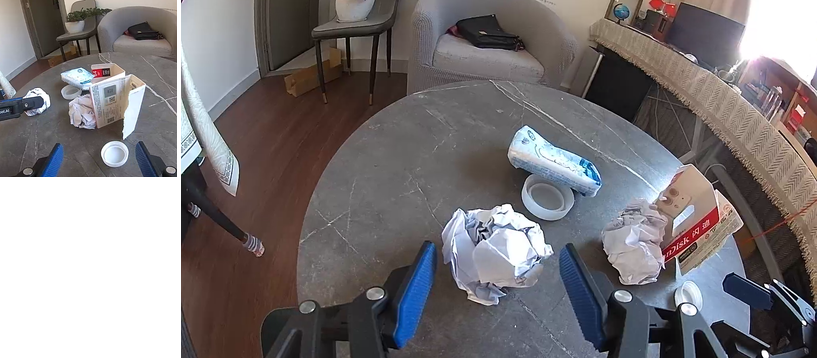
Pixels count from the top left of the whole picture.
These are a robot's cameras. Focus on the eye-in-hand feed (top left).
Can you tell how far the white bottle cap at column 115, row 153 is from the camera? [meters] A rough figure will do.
0.15 meters.
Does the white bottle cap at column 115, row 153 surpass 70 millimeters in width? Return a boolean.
false
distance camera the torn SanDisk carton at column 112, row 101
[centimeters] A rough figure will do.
16 centimeters.
